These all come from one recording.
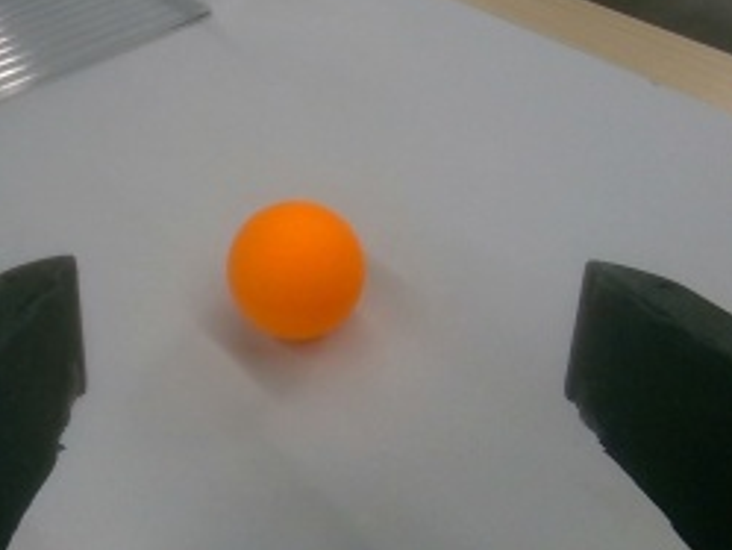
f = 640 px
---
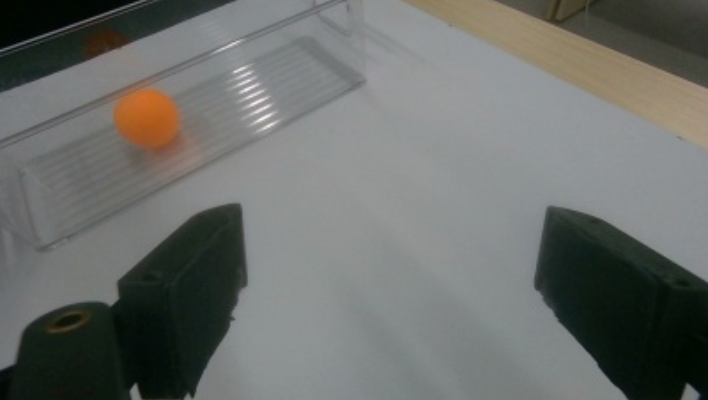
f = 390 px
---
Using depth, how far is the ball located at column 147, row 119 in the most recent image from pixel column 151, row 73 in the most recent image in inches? roughly 2.5 in
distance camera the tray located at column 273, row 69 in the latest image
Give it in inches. roughly 12.7 in
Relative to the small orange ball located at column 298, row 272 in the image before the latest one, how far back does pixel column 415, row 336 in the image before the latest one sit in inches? roughly 1.3 in
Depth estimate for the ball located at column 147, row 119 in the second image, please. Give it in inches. roughly 9.9 in
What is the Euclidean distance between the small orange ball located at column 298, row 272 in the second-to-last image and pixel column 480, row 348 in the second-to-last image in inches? roughly 2.6 in
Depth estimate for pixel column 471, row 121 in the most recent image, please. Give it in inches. roughly 10.8 in
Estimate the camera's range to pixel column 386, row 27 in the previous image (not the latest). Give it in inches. roughly 13.0 in
